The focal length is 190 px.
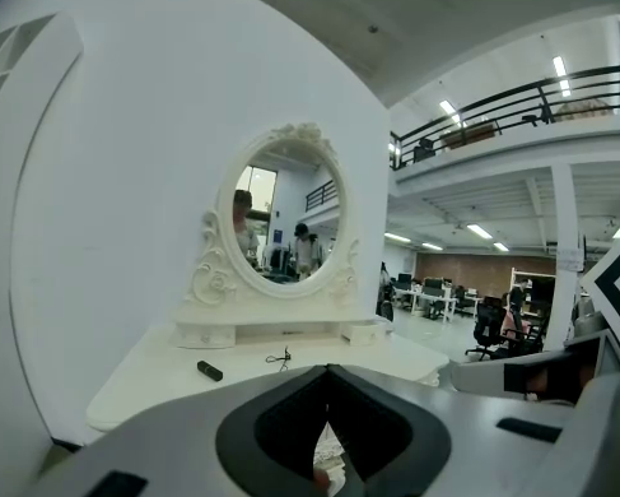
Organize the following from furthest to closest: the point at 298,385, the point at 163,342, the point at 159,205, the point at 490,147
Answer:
the point at 490,147 > the point at 159,205 > the point at 163,342 > the point at 298,385

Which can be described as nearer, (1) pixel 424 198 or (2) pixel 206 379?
(2) pixel 206 379

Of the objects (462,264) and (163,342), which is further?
(462,264)

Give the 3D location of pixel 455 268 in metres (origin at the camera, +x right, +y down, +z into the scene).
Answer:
(4.172, 0.492, 4.660)

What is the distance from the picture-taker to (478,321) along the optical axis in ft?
8.244

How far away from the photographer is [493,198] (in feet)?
8.148

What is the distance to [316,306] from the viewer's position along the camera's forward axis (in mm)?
776

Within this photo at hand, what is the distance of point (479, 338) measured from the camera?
94.06 inches

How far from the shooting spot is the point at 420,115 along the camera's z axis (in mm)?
3842

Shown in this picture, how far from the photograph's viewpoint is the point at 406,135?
321.5 centimetres

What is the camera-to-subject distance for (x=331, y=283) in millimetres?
808

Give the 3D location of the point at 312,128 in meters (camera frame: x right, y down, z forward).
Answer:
(0.004, -0.503, 0.746)

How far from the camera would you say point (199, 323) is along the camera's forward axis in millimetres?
475

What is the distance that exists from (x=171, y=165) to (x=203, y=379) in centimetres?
66.7

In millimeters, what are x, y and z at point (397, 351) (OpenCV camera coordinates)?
(320, 374, 602)

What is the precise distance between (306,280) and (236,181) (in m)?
0.451

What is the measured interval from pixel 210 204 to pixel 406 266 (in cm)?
512.5

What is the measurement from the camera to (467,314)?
4462mm

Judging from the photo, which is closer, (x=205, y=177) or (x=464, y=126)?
(x=205, y=177)

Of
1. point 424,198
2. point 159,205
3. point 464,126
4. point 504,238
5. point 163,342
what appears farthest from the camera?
point 504,238

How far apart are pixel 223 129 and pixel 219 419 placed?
0.836m

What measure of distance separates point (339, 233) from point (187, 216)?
597mm

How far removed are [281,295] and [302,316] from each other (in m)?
0.117
